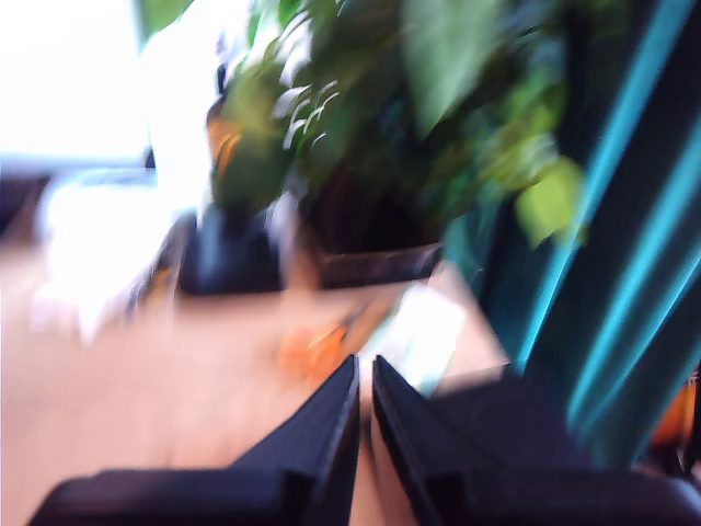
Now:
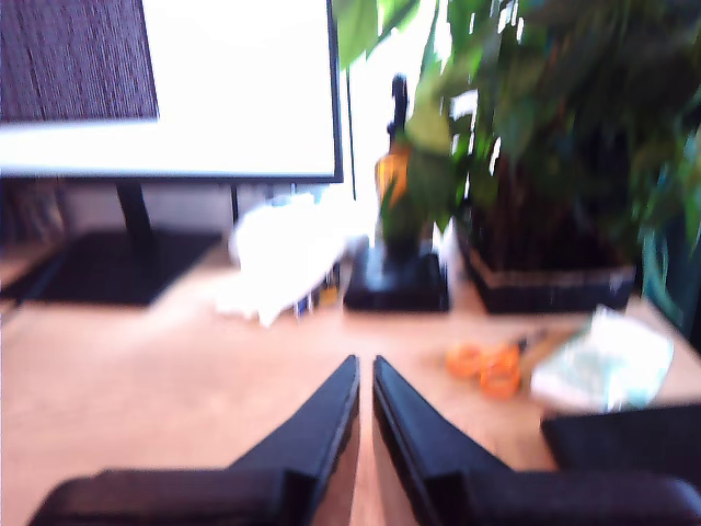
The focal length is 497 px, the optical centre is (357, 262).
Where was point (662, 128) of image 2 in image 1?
[460, 133]
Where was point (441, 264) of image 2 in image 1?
[274, 238]
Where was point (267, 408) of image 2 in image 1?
[103, 425]
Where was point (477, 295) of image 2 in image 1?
[310, 268]
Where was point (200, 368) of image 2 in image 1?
[21, 387]
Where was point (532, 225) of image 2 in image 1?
[356, 201]
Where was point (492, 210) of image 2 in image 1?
[319, 190]
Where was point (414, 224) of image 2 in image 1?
[245, 198]
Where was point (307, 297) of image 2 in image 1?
[135, 289]
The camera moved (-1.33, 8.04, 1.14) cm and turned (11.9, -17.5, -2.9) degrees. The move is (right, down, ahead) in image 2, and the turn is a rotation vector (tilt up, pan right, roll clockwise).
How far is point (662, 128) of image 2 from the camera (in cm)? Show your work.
In image 1: (460, 133)
Lens distortion: small
Corrected for the turn = (460, 133) rotated by (-11.9, 17.5, 2.9) degrees = (633, 241)
Shift in y = 241 - 128 = 113 px
Pixels from centre = 241 - 262 = -21 px
Depth = (focal length * move down - pixels from centre * move ahead) / shift = (497 * 8.04 - (-21) * 1.14) / 113 = (3995.88 - (-23.94)) / 113 = 4019.82 / 113 = 35.6 cm
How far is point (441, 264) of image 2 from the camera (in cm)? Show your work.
In image 1: (274, 238)
Lens distortion: small
Corrected for the turn = (274, 238) rotated by (-11.9, 17.5, 2.9) degrees = (426, 342)
Shift in y = 342 - 264 = 78 px
Pixels from centre = 342 - 262 = 80 px
Depth = (focal length * move down - pixels from centre * move ahead) / shift = (497 * 8.04 - 80 * 1.14) / 78 = (3995.88 - 91.2) / 78 = 3904.68 / 78 = 50.1 cm
